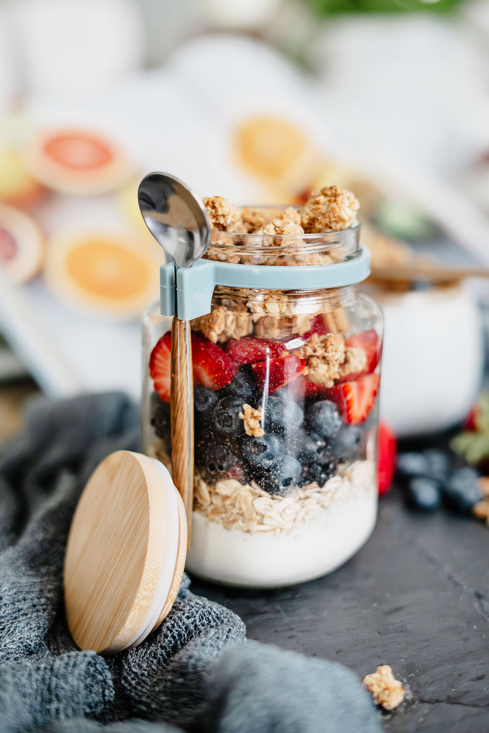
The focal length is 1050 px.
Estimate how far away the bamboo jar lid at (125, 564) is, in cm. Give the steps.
Edge pixels: (141, 453), (107, 653)
True size across the view ~ 6.3 cm
Size in pixels = sqrt((141 - 107)**2 + (653 - 453)**2) = 203 px
Distance = focal length * true size / size in pixels = 1050 * 6.3 / 203 = 32.6 cm
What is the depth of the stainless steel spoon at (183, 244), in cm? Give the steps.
Edge pixels: (147, 175), (190, 521)
True size across the view ~ 10.8 cm
Size in pixels = sqrt((190 - 147)**2 + (521 - 175)**2) = 349 px
Distance = focal length * true size / size in pixels = 1050 * 10.8 / 349 = 32.5 cm
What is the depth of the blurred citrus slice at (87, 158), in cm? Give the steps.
Edge pixels: (26, 153), (134, 171)
True size across the view ~ 6.3 cm
Size in pixels = sqrt((134 - 26)**2 + (171 - 153)**2) = 109 px
Distance = focal length * true size / size in pixels = 1050 * 6.3 / 109 = 60.7 cm
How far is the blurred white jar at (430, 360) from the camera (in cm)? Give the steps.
Edge pixels: (430, 289), (429, 432)
True size across the view ~ 6.2 cm
Size in pixels = sqrt((430 - 429)**2 + (432 - 289)**2) = 143 px
Distance = focal length * true size / size in pixels = 1050 * 6.2 / 143 = 45.5 cm
